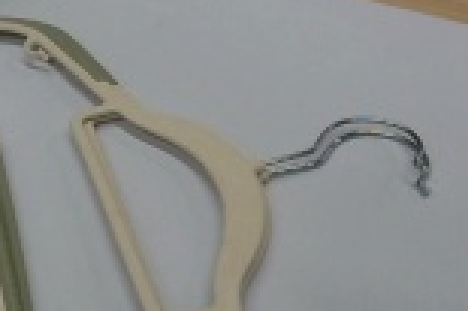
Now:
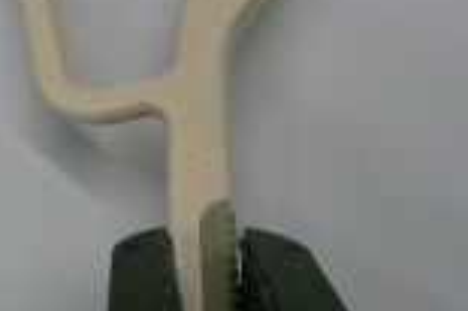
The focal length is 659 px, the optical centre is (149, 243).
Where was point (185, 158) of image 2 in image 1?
out of view
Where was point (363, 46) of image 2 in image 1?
[316, 279]
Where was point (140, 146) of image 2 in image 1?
out of view
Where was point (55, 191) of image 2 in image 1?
out of view
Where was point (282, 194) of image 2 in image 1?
out of view
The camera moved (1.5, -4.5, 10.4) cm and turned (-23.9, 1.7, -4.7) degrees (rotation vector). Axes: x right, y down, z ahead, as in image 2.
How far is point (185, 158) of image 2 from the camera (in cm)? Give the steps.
In image 1: out of view, so can't triangulate
Estimated depth: about 10.5 cm
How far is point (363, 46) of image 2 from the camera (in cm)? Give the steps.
In image 1: (316, 279)
Lens distortion: small
With the camera's turn undone = (316, 279) rotated by (23.9, -1.7, 4.7) degrees = (313, 8)
Disparity in x = 313 - 363 = -50 px
Pixels from centre = 313 - 149 = 164 px
Depth = (focal length * move right - pixels from centre * move ahead) / disparity = (659 * 1.5 - 164 * 10.4) / (-50) = (988.5 - 1705.6) / (-50) = -717.1 / (-50) = 14.3 cm
